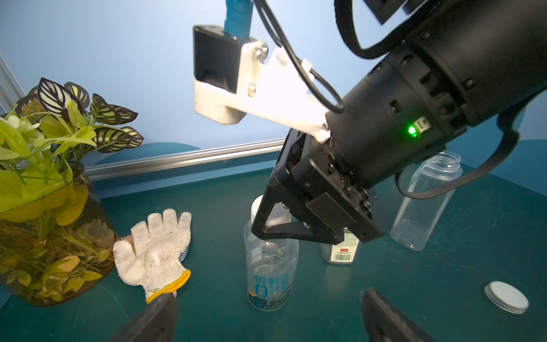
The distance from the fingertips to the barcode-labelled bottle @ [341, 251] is twenty-four centimetres.
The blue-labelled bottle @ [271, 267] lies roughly eleven centimetres from the fingertips.
